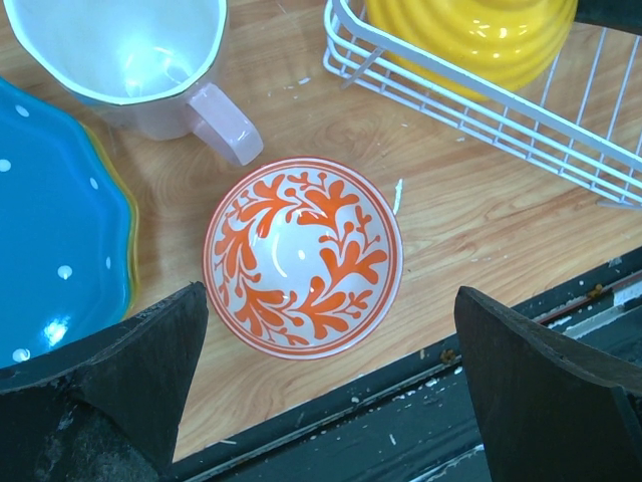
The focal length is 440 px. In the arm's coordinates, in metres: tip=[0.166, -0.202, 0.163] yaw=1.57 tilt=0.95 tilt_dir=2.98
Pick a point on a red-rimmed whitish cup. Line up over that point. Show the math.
Red-rimmed whitish cup: pixel (301, 250)
Spot straight below the gripper: (283, 279)
Error right in the picture ≈ 0.012 m
Error up in the picture ≈ 0.019 m
Picture right, in the arm's axes = (cos(yaw), sin(yaw)) = (cos(1.57), sin(1.57)) = (0.001, 1.000)
Picture up, in the arm's axes = (-sin(yaw), cos(yaw)) = (-1.000, 0.001)
Move = error right × picture right + error up × picture up = 0.012 × (0.001, 1.000) + 0.019 × (-1.000, 0.001) = (-0.019, 0.012) m
Goal = tip + move = (0.166, -0.202) + (-0.019, 0.012) = (0.147, -0.190) m
Distance to move = √((-0.019)² + 0.012²) = 0.022 m
Lined up before the move (within 0.02 m)? 0.022 ≥ 0.02, so no
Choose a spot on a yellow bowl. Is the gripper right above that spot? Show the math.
Yellow bowl: pixel (500, 37)
Spot straight below the gripper: (283, 279)
Error right in the picture ≈ 0.102 m
Error up in the picture ≈ 0.131 m
Picture right, in the arm's axes = (cos(yaw), sin(yaw)) = (cos(1.57), sin(1.57)) = (0.001, 1.000)
Picture up, in the arm's axes = (-sin(yaw), cos(yaw)) = (-1.000, 0.001)
Move = error right × picture right + error up × picture up = 0.102 × (0.001, 1.000) + 0.131 × (-1.000, 0.001) = (-0.131, 0.102) m
Goal = tip + move = (0.166, -0.202) + (-0.131, 0.102) = (0.035, -0.100) m
Distance to move = √((-0.131)² + 0.102²) = 0.166 m
Lined up (within 0.02 m)? 0.166 ≥ 0.02, so no
